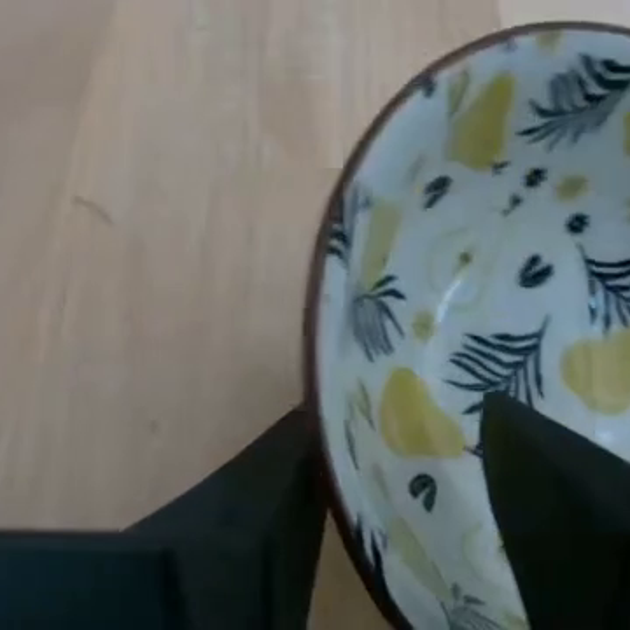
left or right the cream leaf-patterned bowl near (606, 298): right
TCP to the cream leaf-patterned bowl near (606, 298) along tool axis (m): 0.035
